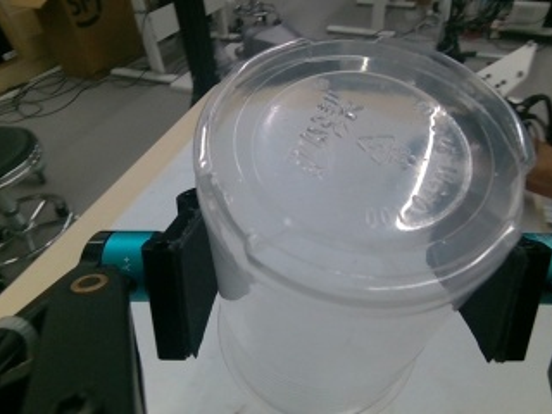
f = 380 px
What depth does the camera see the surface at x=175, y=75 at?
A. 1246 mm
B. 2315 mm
B
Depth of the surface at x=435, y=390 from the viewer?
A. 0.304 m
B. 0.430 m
A
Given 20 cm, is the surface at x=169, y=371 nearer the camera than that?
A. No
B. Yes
A
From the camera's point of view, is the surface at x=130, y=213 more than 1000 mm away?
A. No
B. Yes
A
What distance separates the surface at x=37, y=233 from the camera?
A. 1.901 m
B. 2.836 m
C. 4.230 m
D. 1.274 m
D
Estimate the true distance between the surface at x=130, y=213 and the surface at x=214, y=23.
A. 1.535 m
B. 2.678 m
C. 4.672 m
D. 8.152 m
B
